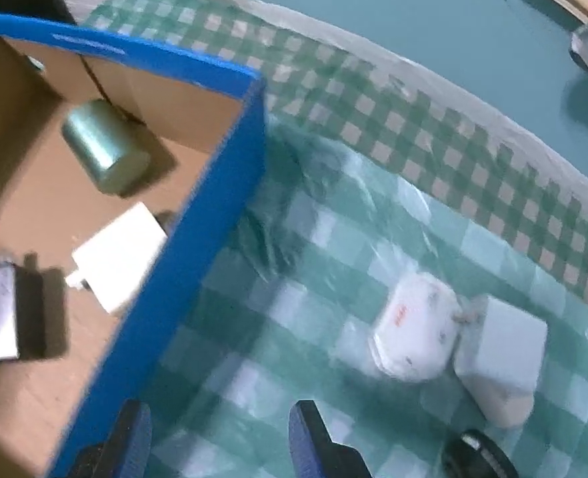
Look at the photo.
Is pixel (449, 391) more distant from the camera than 10 centimeters?
A) Yes B) No

A)

Pixel (225, 362) vs pixel (411, 202), which is nearer the lens?
A) pixel (225, 362) B) pixel (411, 202)

A)

How long would a straight line from pixel (189, 204) to pixel (154, 125) be?
A) 24 centimeters B) 14 centimeters

B)

Between pixel (307, 291) and pixel (189, 204), which is at greater depth?
A) pixel (189, 204) B) pixel (307, 291)

B)

From the camera's point of view, is pixel (67, 63) or pixel (154, 125) farther away?
A) pixel (154, 125) B) pixel (67, 63)

A)

